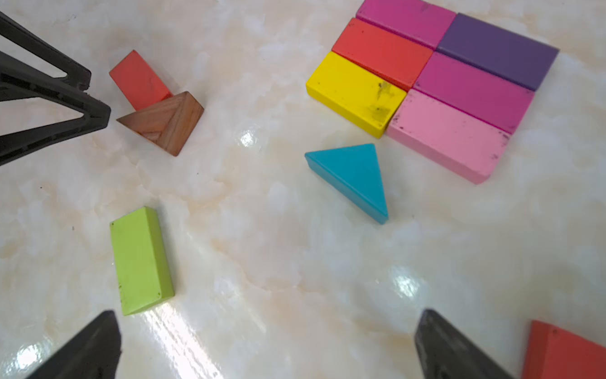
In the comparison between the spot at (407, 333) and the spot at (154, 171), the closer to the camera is the spot at (407, 333).
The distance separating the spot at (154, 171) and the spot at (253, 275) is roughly 0.108 m.
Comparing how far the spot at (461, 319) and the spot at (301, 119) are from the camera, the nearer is the spot at (461, 319).
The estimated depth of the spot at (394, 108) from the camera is 0.198 m.
